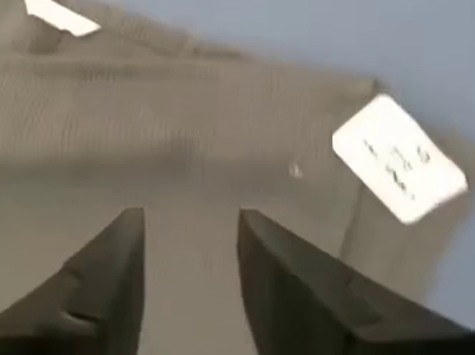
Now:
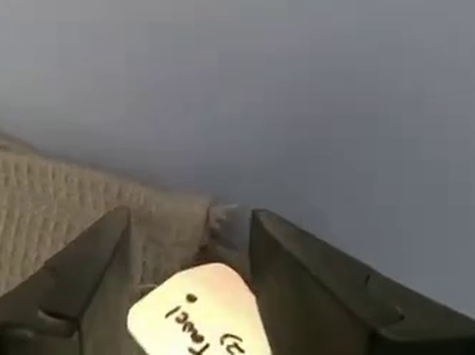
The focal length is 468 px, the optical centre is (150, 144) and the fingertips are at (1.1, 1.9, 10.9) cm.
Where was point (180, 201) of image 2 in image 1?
[359, 79]
